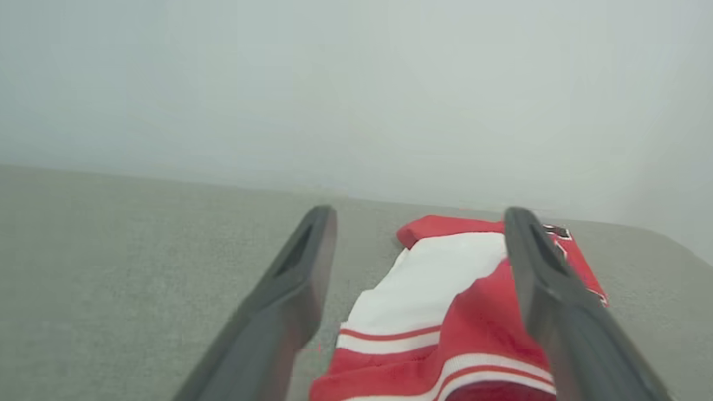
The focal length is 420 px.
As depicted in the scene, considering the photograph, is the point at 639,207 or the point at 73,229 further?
the point at 639,207

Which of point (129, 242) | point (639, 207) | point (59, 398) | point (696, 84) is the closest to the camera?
point (59, 398)

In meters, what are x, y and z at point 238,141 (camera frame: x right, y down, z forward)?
(-0.156, -0.080, 0.589)

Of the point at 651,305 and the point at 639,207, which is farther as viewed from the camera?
the point at 639,207

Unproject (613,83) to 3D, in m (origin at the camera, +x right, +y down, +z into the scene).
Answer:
(0.431, -0.197, 0.652)

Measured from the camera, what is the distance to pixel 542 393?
7.52 inches

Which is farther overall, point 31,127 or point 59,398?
point 31,127

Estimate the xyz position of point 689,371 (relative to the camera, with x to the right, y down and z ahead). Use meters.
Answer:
(0.287, 0.149, 0.320)

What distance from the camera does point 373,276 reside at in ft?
1.105

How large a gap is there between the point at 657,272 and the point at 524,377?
41.7 cm

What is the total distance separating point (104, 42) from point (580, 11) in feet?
2.072

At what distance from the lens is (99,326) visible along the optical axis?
0.796ft

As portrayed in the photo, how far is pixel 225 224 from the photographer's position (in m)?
0.356

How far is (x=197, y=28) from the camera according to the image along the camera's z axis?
1.693 ft

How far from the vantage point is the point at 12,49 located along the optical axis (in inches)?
19.43

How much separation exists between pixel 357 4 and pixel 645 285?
48.6 centimetres

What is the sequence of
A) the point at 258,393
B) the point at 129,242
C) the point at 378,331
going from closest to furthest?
the point at 258,393 → the point at 378,331 → the point at 129,242

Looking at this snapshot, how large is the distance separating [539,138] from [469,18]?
239 mm

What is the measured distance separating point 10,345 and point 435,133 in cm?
54.0

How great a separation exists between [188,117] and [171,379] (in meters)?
0.411

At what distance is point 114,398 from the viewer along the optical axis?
0.210 metres

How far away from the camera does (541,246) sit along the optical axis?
0.088 metres

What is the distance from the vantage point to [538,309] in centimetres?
8.0
